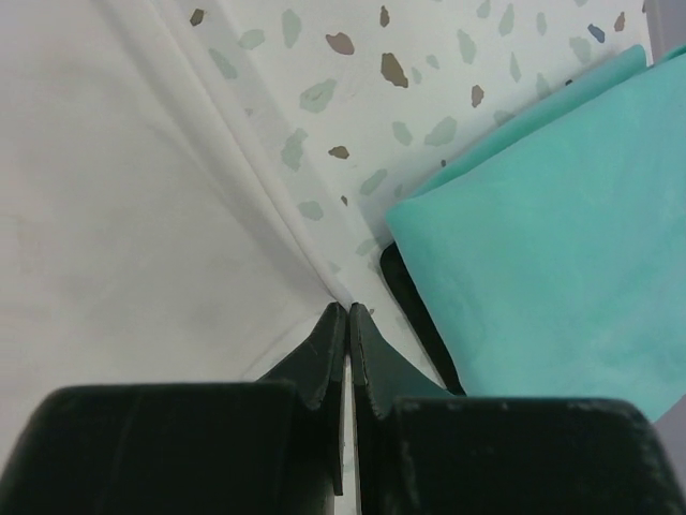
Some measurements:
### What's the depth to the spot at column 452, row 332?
22cm.

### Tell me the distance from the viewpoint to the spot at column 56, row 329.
17cm.

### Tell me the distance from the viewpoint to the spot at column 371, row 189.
22cm.

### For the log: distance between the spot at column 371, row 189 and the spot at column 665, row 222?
19cm.

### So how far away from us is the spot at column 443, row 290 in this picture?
20cm.

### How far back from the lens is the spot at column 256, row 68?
18cm.

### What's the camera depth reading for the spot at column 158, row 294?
19cm.

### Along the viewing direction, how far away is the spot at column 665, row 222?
26cm.

